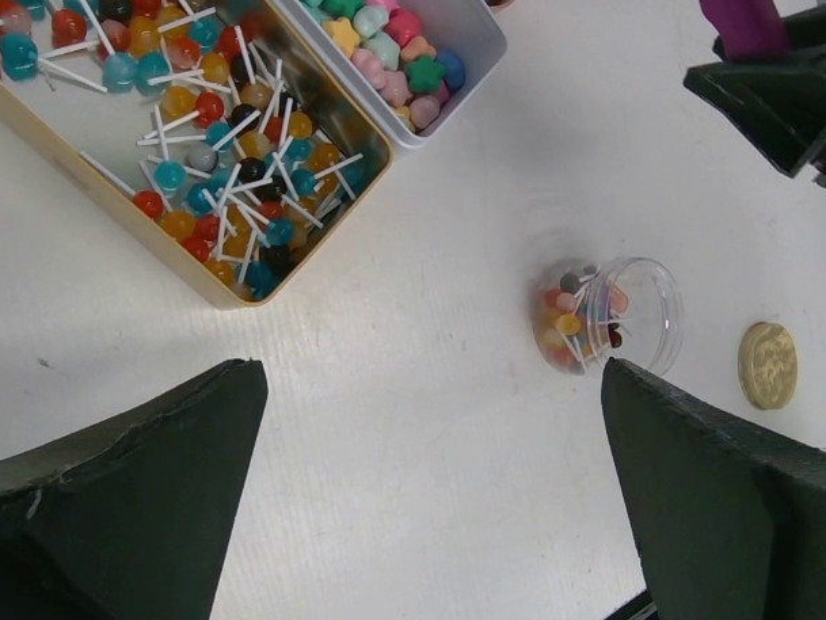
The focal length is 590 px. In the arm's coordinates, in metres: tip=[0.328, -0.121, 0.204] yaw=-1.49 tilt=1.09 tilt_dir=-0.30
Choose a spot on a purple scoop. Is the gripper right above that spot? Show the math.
Purple scoop: pixel (737, 3)
Where the gripper would land: (222, 361)
Gap right in the picture ≈ 0.189 m
Gap up in the picture ≈ 0.174 m
Picture right, in the arm's axes = (cos(yaw), sin(yaw)) = (cos(-1.49), sin(-1.49)) = (0.081, -0.997)
Picture up, in the arm's axes = (-sin(yaw), cos(yaw)) = (0.997, 0.081)
Move = gap right × picture right + gap up × picture up = 0.189 × (0.081, -0.997) + 0.174 × (0.997, 0.081) = (0.189, -0.174) m
Goal = tip + move = (0.328, -0.121) + (0.189, -0.174) = (0.517, -0.295) m
Distance to move = √(0.189² + (-0.174)²) = 0.257 m
Lined up (within 0.02 m)? 0.257 ≥ 0.02, so no
